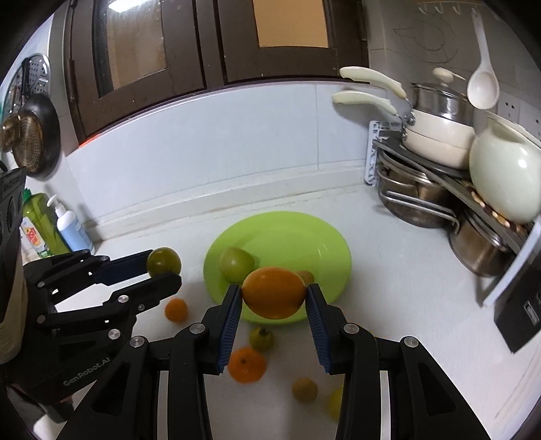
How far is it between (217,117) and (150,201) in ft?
0.788

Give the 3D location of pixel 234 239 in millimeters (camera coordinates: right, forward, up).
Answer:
(-67, 350, -13)

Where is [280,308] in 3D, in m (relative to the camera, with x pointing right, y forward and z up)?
(0.004, 0.107, -0.041)

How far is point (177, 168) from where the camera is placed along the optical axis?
387 millimetres

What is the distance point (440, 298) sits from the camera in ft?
0.737

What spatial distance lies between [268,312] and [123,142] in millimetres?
435

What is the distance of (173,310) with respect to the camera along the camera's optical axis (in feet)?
0.781

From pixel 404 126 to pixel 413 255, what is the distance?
0.247 meters

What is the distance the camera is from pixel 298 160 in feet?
1.429

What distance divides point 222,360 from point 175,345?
1.9 centimetres

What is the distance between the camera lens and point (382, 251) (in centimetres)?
31.3

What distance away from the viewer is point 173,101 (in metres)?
0.344

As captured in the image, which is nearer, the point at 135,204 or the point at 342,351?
the point at 342,351

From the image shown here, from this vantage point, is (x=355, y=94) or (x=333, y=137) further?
(x=333, y=137)

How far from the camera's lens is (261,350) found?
20.5 cm

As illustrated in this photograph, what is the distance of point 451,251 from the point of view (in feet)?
0.935

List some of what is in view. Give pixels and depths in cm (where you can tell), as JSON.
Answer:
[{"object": "tan fruit", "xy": [305, 389], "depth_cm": 15.9}, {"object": "pale green fruit", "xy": [236, 264], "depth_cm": 26.8}, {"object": "mandarin", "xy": [246, 364], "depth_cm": 17.5}, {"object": "dark box", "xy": [521, 304]}, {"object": "small green fruit", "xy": [261, 338], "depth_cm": 20.6}]

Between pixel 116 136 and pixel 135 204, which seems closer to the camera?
pixel 116 136
